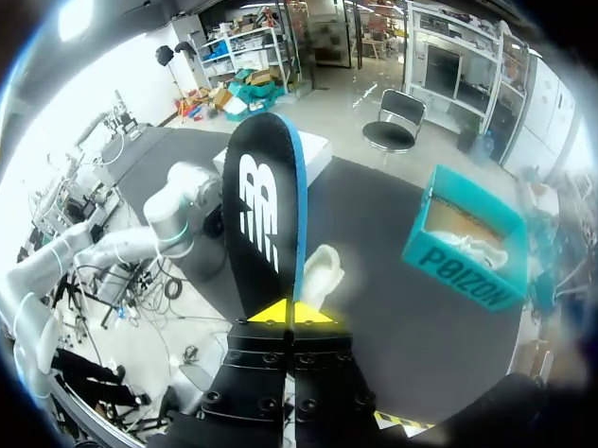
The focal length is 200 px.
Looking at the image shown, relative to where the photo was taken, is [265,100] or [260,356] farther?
[265,100]

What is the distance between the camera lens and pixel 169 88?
302.3 centimetres

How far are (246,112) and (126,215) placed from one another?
2.373 m

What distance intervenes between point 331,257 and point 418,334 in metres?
0.319

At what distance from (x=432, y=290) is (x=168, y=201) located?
2.298ft

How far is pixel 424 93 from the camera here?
1.994 meters

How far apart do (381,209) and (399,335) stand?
38.8cm

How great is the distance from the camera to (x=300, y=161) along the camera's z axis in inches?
4.13

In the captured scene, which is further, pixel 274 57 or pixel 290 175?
pixel 274 57

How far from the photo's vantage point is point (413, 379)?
0.323m

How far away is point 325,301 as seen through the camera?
0.483m

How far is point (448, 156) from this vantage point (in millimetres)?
1768

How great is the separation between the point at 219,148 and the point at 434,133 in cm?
261.9

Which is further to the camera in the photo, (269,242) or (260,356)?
(269,242)

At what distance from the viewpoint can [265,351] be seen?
73mm

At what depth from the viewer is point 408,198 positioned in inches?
24.39

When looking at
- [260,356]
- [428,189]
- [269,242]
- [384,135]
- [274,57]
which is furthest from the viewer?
[274,57]

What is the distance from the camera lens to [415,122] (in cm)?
105.2

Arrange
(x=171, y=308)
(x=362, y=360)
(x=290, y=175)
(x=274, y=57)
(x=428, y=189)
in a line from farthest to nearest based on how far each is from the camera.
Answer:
(x=274, y=57) > (x=171, y=308) > (x=428, y=189) > (x=362, y=360) > (x=290, y=175)

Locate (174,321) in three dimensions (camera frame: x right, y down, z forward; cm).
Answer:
(-96.4, 76.0, 119.8)

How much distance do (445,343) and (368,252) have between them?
14.10 inches

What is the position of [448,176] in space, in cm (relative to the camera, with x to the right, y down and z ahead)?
(47.2, -15.3, 49.1)

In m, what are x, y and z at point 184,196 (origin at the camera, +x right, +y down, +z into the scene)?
(-0.270, -0.067, 0.413)
